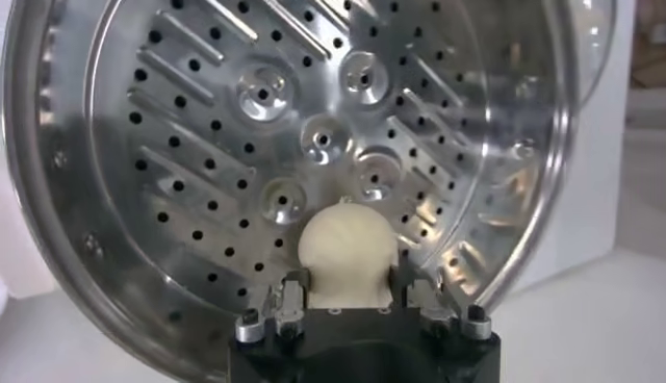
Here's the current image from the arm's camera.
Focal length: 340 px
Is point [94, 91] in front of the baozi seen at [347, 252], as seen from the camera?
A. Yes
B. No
A
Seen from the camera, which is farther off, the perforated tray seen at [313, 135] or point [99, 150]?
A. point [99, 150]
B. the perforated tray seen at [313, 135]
B
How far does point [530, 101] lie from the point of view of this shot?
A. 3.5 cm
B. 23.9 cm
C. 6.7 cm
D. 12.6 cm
B
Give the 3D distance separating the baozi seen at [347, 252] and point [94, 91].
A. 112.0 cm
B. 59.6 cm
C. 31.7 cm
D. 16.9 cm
D
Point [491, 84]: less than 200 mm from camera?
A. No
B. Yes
A
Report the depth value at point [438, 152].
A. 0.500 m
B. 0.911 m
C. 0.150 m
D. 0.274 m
D
